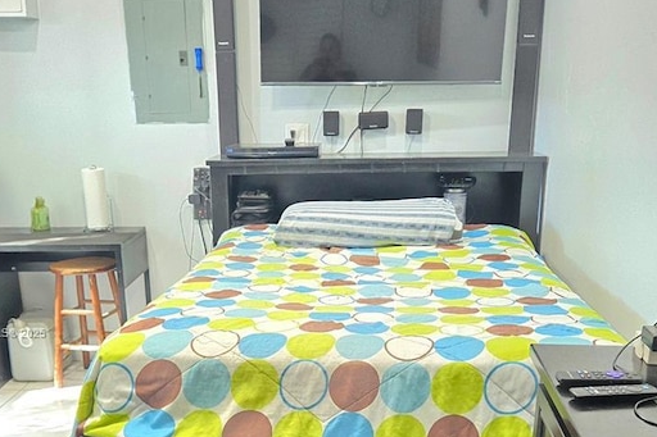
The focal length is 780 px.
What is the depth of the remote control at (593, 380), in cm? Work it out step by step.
Edge pixels: (557, 385), (640, 377)
Actual size across the line of sight ≈ 13.3 cm
Size in the image = √((640 - 557)² + (385 - 377)²) = 83 px
Depth = focal length · actual size / size in the image = 780 · 13.3 / 83 = 125.0 cm
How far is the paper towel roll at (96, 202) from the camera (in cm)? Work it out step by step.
Edge pixels: (93, 167), (99, 230)
Actual size across the line of sight ≈ 29.8 cm
Size in the image = √((99 - 93)² + (230 - 167)²) = 63 px
Depth = focal length · actual size / size in the image = 780 · 29.8 / 63 = 369.0 cm
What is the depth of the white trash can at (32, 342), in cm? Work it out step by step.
Edge pixels: (29, 311), (31, 382)
Actual size across the line of sight ≈ 34.0 cm
Size in the image = √((31 - 29)² + (382 - 311)²) = 71 px
Depth = focal length · actual size / size in the image = 780 · 34.0 / 71 = 373.5 cm
